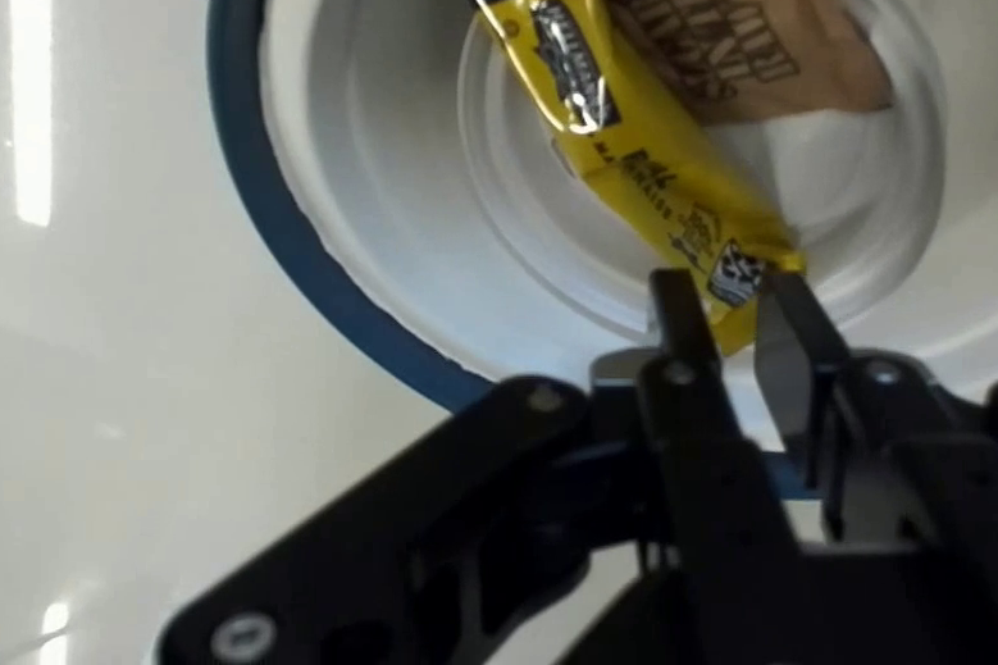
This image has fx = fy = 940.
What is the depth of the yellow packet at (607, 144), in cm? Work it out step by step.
True span ≈ 2.2 cm
Edge pixels: (572, 173), (671, 94)
Span in pixels = sqrt((671 - 572)^2 + (173 - 94)^2) = 127 px
Depth = focal length * true span / span in pixels = 940 * 2.2 / 127 = 16.3 cm
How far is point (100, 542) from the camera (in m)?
0.490
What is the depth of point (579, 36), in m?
0.146
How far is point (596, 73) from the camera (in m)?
0.151
